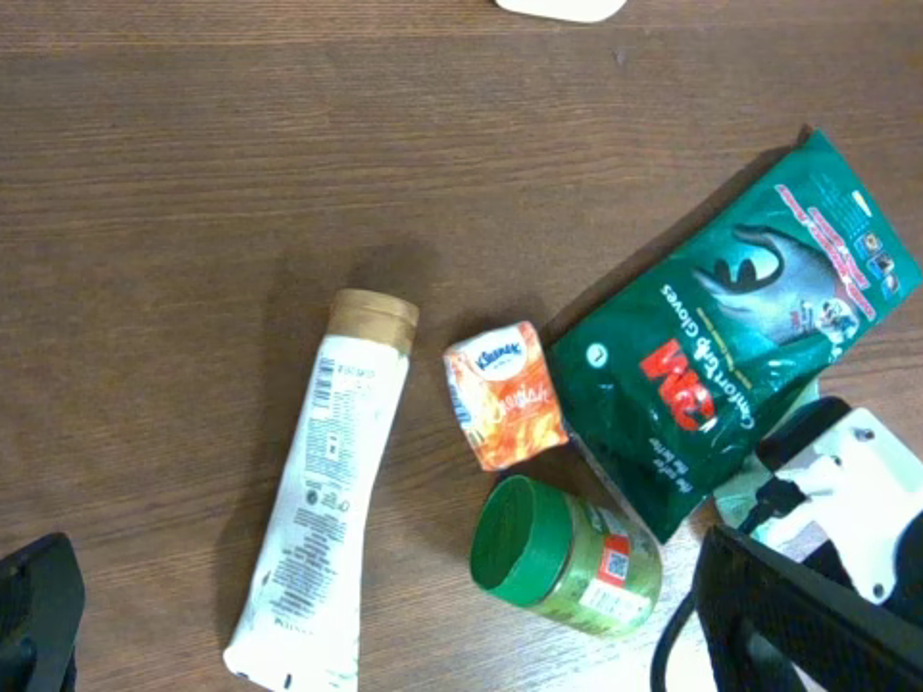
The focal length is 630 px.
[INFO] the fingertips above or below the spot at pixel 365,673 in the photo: above
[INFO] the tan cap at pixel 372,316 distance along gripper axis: 8.9 in
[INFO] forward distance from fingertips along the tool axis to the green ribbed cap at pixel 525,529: 6.8 in
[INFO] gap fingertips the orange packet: 10.4 in
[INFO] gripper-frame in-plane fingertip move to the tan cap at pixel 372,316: left 0.4 in / down 2.2 in
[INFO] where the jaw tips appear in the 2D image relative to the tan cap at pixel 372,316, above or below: below
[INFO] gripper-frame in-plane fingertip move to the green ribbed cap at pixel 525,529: right 2.7 in / down 5.9 in
